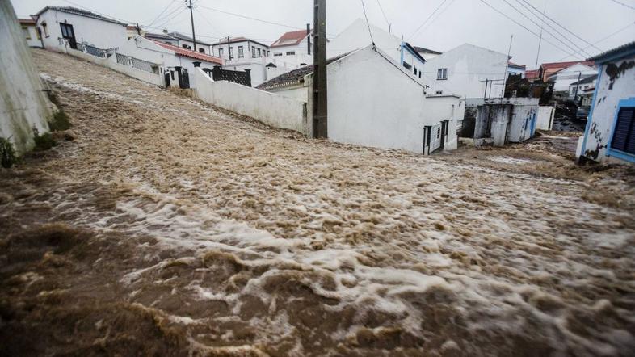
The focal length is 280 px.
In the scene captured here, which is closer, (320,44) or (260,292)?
(260,292)

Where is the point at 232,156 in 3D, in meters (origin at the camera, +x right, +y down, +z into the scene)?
(-1.71, -0.45, 5.57)

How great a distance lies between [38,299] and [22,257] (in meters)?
0.72

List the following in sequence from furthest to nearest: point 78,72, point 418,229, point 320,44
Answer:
point 78,72, point 320,44, point 418,229

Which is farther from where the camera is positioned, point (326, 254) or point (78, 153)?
point (78, 153)

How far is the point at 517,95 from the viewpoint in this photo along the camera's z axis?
26.0m

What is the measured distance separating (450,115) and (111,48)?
3165 centimetres

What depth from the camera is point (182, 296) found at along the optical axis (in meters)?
1.83

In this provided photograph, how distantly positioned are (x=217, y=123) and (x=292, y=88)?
3213 millimetres

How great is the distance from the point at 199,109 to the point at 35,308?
11.0 metres

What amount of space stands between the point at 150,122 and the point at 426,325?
8232 millimetres

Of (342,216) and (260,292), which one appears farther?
(342,216)

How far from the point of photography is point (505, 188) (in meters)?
4.50

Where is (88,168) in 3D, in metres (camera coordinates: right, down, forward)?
(-3.48, -0.15, 4.22)

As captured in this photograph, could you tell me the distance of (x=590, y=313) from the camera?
1.75m

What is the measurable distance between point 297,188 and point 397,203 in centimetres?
142

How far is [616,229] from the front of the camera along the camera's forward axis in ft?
9.68

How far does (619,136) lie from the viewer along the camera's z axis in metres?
5.84

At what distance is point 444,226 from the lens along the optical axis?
2977 millimetres

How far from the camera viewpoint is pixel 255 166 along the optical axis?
4.98m

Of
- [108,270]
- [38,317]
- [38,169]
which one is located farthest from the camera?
[38,169]

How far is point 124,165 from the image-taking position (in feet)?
14.7

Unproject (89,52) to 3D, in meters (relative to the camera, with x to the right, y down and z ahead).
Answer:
(-18.81, -10.42, 22.86)
